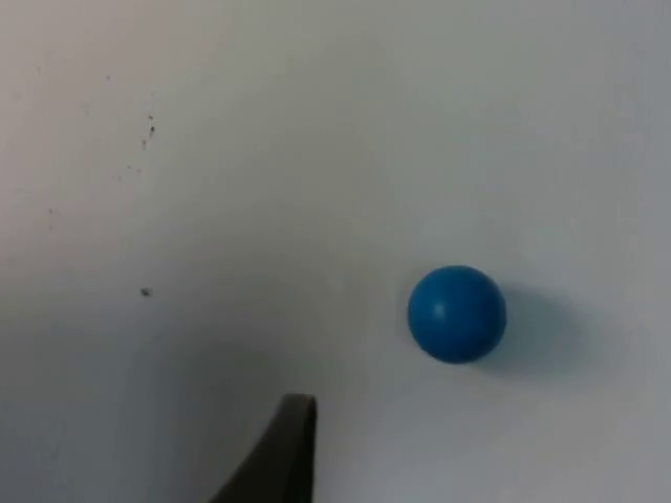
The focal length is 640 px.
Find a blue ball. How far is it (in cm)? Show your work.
Position in the image: (458, 312)
Opposite edges: (408, 320), (505, 309)
Span in pixels = √((505 − 408)² + (320 − 309)²) = 98 px
Physical span ≈ 4.0 cm
Depth = focal length × physical span / span in pixels = 640 × 4.0 / 98 = 26.1 cm
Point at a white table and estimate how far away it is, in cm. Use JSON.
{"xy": [263, 157], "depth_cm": 31.2}
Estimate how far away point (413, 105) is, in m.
0.317
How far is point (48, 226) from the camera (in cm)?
30.6
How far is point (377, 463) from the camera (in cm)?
29.5
